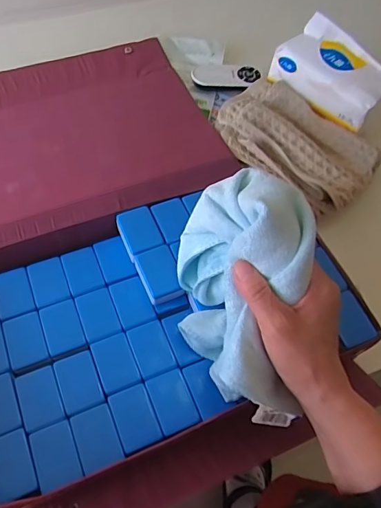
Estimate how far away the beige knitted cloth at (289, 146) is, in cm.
56.8
